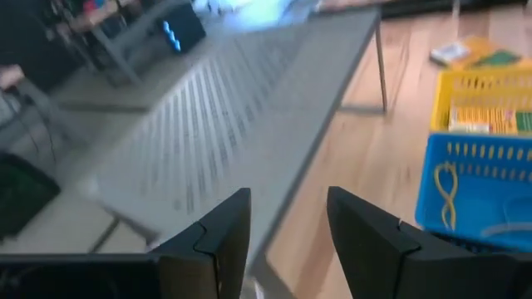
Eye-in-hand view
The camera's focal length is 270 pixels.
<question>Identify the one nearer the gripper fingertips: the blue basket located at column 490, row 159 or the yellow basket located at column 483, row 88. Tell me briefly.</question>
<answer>Pretty sure it's the blue basket.</answer>
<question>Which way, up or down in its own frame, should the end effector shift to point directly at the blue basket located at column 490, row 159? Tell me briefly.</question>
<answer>The gripper should go down.</answer>
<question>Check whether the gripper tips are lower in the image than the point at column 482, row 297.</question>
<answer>No.</answer>
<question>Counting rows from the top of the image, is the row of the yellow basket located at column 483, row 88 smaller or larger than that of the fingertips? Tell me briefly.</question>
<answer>The row number is smaller for the yellow basket located at column 483, row 88.</answer>
